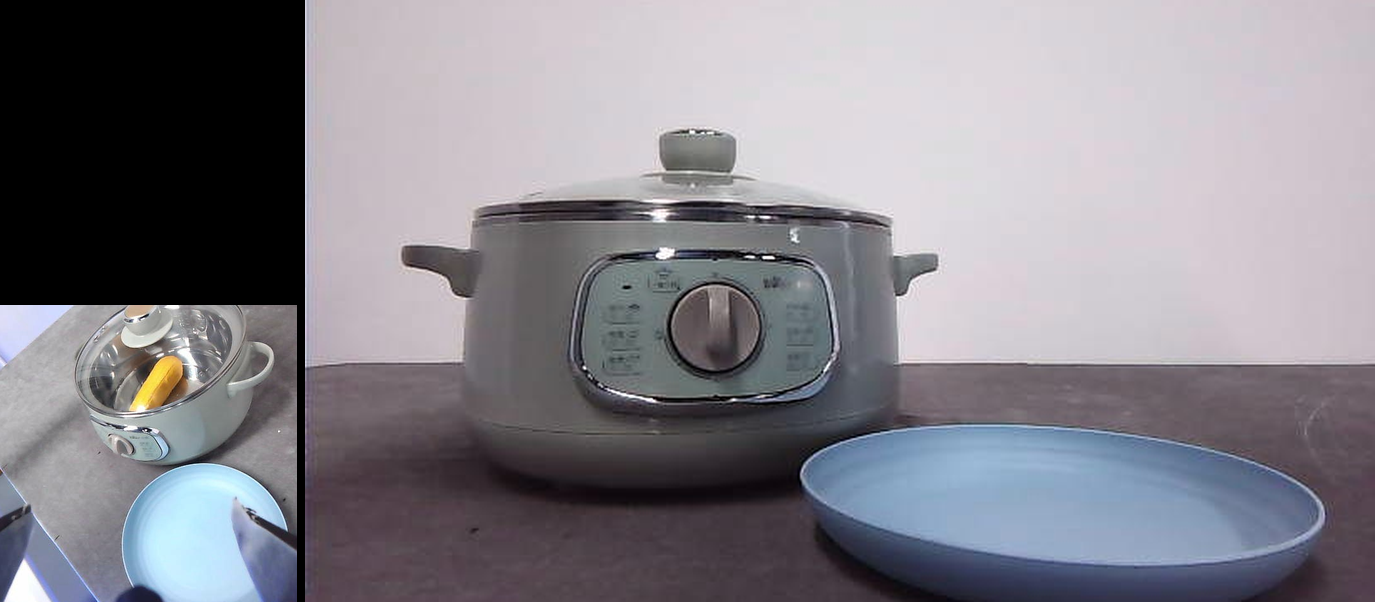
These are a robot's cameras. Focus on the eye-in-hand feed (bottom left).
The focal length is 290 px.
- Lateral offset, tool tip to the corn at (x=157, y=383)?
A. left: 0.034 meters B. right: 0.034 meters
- B
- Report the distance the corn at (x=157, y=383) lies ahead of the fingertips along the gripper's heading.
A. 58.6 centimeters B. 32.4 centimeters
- B
